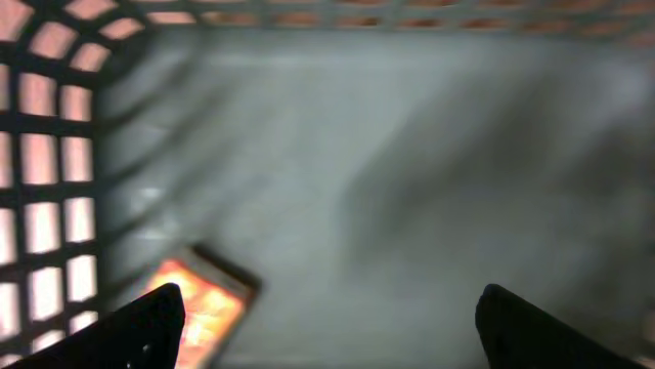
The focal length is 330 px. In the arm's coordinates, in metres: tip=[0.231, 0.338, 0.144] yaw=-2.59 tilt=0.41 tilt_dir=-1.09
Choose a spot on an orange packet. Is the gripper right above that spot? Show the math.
Orange packet: at (200, 309)
Going straight down, the gripper lands at: (321, 226)
Gap right in the picture ≈ -0.072 m
Gap up in the picture ≈ -0.046 m
Picture right, in the arm's axes = (cos(yaw), sin(yaw)) = (cos(-2.59), sin(-2.59)) = (-0.852, -0.524)
Picture up, in the arm's axes = (-sin(yaw), cos(yaw)) = (0.524, -0.852)
Move = gap right × picture right + gap up × picture up = -0.072 × (-0.852, -0.524) + (-0.046) × (0.524, -0.852) = (0.037, 0.077) m
New position = tip + move = (0.231, 0.338) + (0.037, 0.077) = (0.268, 0.415) m
Distance to move = √(0.037² + 0.077²) = 0.085 m
Lined up (within 0.02 m)? 0.085 ≥ 0.02, so no
